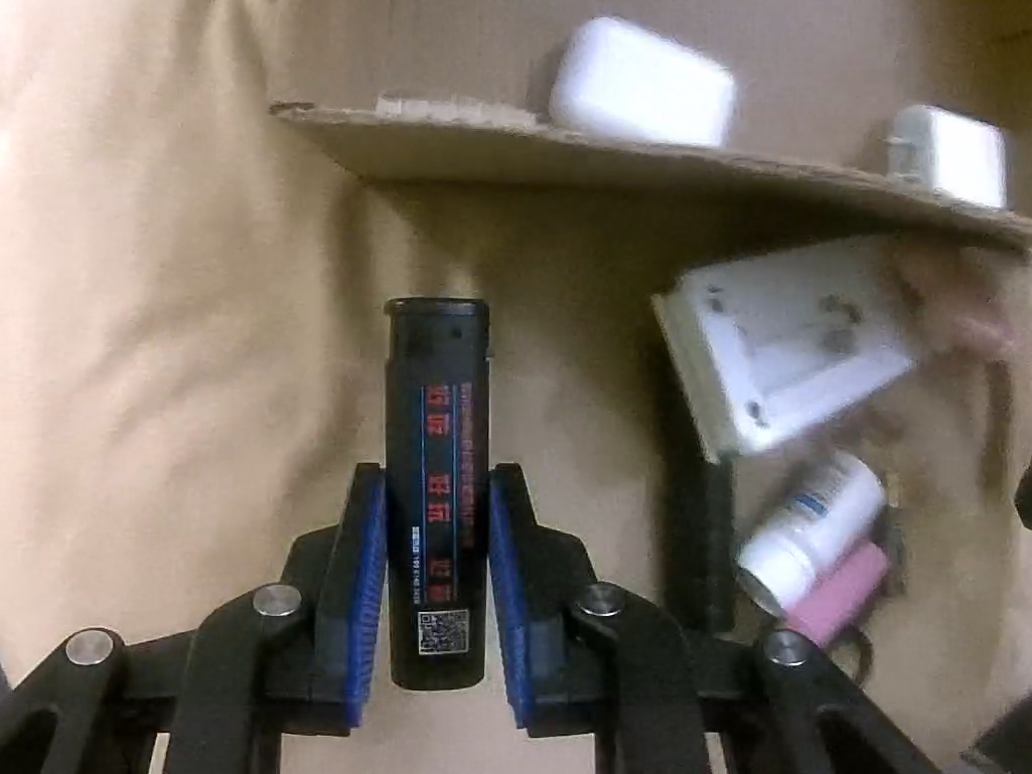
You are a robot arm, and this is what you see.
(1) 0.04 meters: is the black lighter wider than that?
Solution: No
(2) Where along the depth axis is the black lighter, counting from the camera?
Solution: About 0.111 meters
